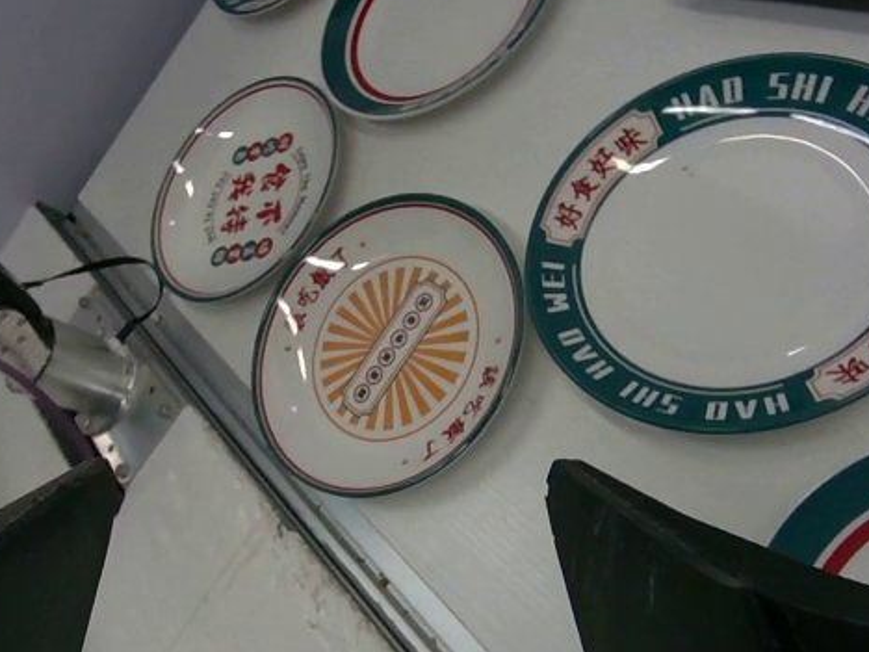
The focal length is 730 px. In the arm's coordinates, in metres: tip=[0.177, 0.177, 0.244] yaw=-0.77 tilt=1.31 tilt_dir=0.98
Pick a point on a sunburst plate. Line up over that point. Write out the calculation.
Sunburst plate: at (389, 344)
Going straight down, the gripper lands at: (644, 588)
Gap right in the image ≈ -0.128 m
Gap up in the image ≈ 0.158 m
Image right, in the arm's axes = (cos(yaw), sin(yaw)) = (cos(-0.77), sin(-0.77)) = (0.718, -0.696)
Image up, in the arm's axes = (-sin(yaw), cos(yaw)) = (0.696, 0.718)
Move = gap right · image right + gap up · image up = -0.128 · (0.718, -0.696) + 0.158 · (0.696, 0.718) = (0.018, 0.203) m
New position = tip + move = (0.177, 0.177) + (0.018, 0.203) = (0.195, 0.380) m
Length of the move = √(0.018² + 0.203²) = 0.204 m
Lined up before moving (within 0.02 m)? 0.204 ≥ 0.02, so no
